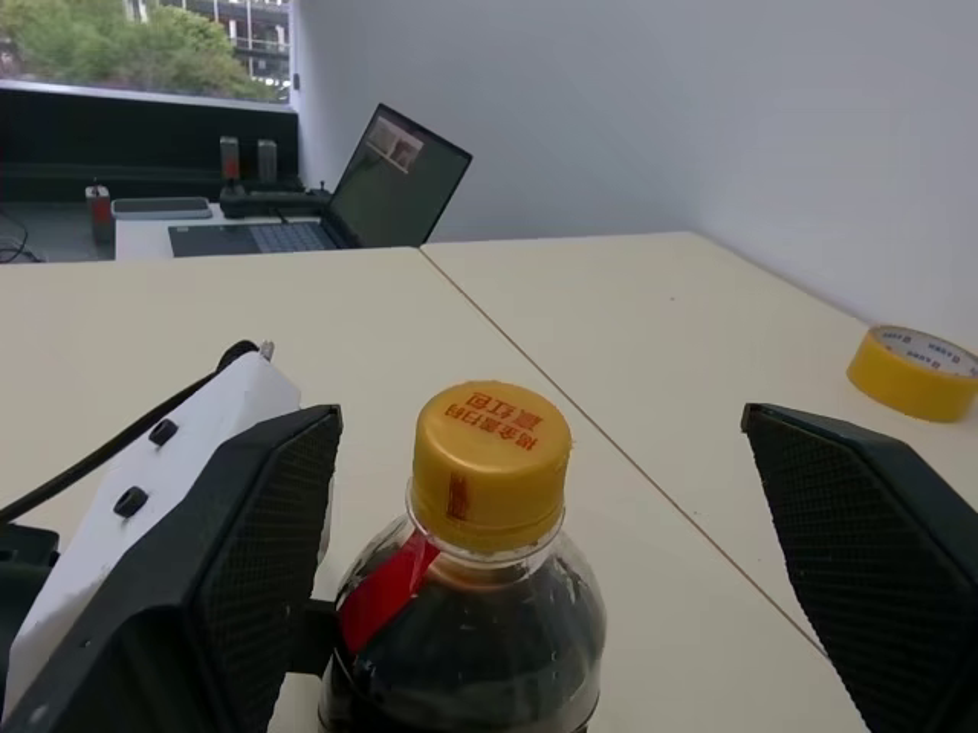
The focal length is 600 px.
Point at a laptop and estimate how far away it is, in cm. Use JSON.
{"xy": [402, 179], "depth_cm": 91.1}
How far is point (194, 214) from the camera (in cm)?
89.7
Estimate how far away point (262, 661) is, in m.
0.069
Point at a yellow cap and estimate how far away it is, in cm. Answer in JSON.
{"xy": [489, 445], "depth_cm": 9.9}
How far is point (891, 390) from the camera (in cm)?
49.0
